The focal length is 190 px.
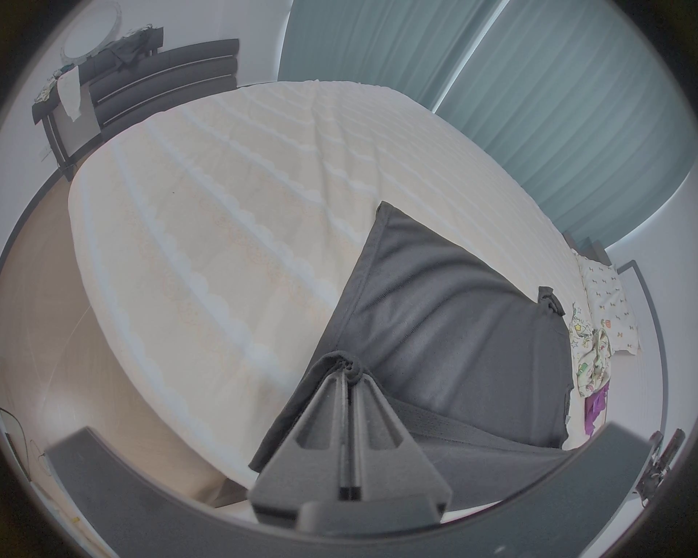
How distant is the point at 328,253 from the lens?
0.19 m

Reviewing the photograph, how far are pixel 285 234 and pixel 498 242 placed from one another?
40.9 cm

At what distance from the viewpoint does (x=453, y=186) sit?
0.36 meters

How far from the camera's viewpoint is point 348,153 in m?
0.28

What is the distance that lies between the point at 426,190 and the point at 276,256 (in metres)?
0.29

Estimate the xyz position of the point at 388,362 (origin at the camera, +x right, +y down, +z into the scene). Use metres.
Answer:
(0.034, 0.070, 0.148)

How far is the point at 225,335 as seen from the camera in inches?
5.06

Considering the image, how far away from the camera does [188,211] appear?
0.516 feet

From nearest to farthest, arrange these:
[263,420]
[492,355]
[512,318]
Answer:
[263,420], [492,355], [512,318]

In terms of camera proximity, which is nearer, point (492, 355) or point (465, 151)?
point (492, 355)

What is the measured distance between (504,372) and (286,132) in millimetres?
499

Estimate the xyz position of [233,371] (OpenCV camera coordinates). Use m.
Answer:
(-0.086, 0.070, 0.120)

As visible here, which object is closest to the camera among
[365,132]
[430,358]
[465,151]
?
[430,358]

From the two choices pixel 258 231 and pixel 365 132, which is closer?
pixel 258 231

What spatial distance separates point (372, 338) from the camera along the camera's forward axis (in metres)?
0.16

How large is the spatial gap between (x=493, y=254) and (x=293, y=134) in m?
0.42

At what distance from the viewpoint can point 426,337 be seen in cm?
17.6

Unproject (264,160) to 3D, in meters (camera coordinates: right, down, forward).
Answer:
(-0.114, -0.164, 0.222)

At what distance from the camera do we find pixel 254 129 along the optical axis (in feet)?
0.82

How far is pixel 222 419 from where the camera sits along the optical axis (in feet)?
0.34

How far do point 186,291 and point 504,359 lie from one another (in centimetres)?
37.0

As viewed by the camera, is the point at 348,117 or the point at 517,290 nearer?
the point at 517,290

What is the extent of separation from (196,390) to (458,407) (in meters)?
0.23
